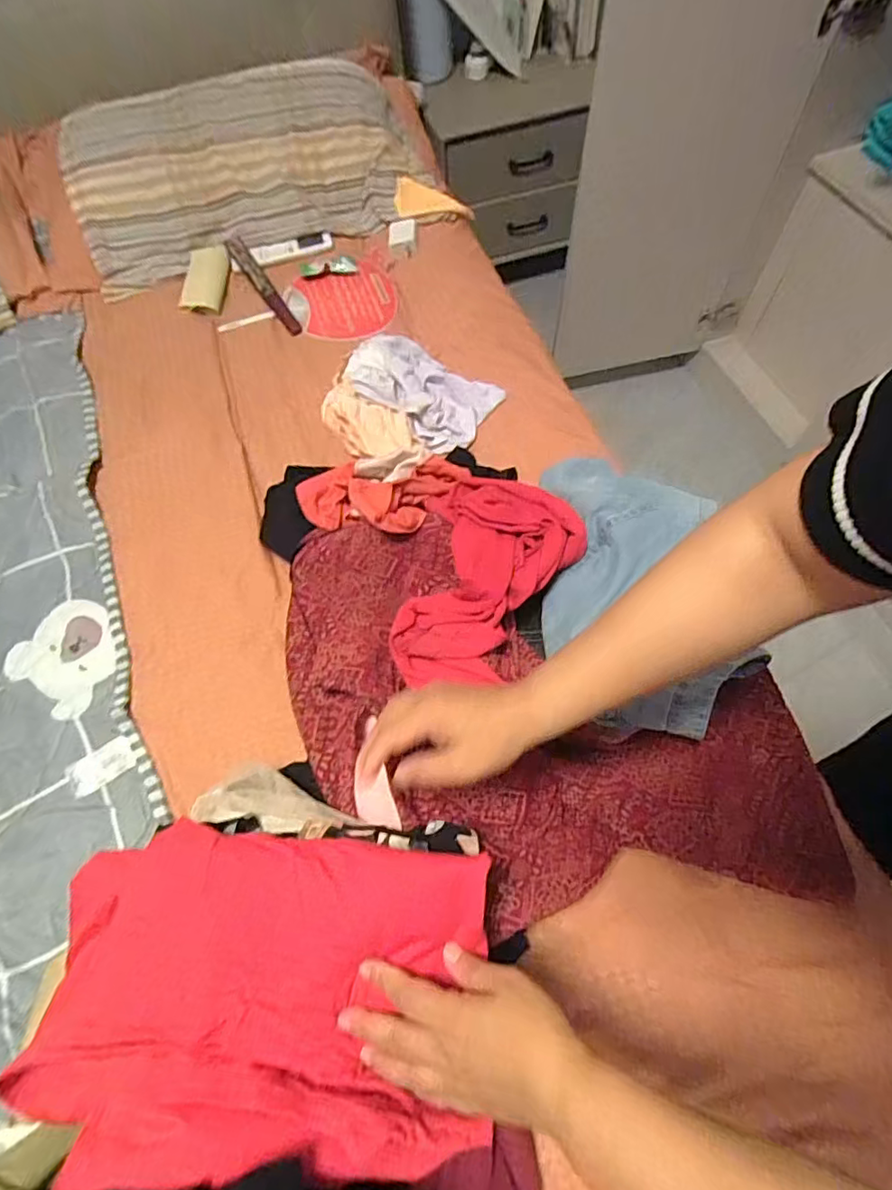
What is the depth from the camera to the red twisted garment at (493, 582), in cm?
61.2
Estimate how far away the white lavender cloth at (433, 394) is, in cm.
86.7
